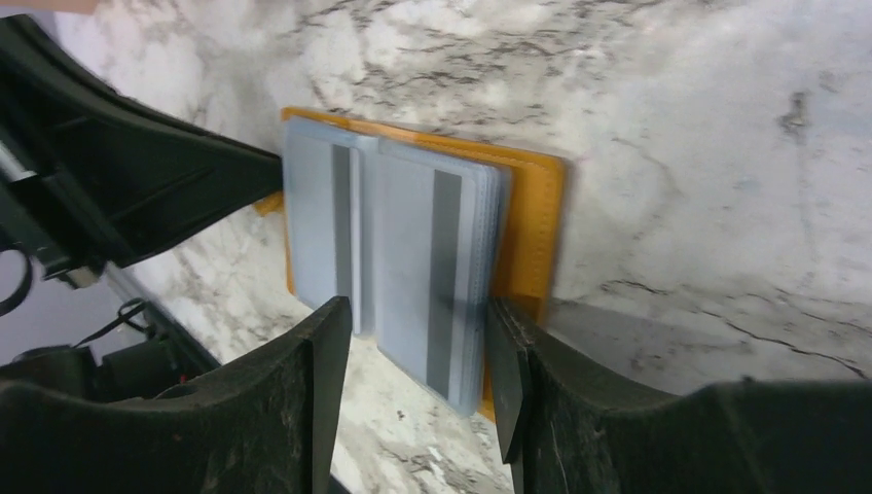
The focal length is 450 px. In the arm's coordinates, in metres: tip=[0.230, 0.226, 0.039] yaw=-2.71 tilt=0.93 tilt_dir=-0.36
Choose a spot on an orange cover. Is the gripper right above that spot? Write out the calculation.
Orange cover: pixel (524, 262)
Where the gripper would land: (445, 294)
Error right in the picture ≈ 0.024 m
Error up in the picture ≈ 0.014 m
Picture right, in the arm's axes = (cos(yaw), sin(yaw)) = (cos(-2.71), sin(-2.71)) = (-0.908, -0.418)
Picture up, in the arm's axes = (-sin(yaw), cos(yaw)) = (0.418, -0.908)
Move = error right × picture right + error up × picture up = 0.024 × (-0.908, -0.418) + 0.014 × (0.418, -0.908) = (-0.016, -0.023) m
New position = tip + move = (0.230, 0.226) + (-0.016, -0.023) = (0.214, 0.203) m
Distance to move = √((-0.016)² + (-0.023)²) = 0.028 m
Lined up (within 0.02 m)? 0.028 ≥ 0.02, so no
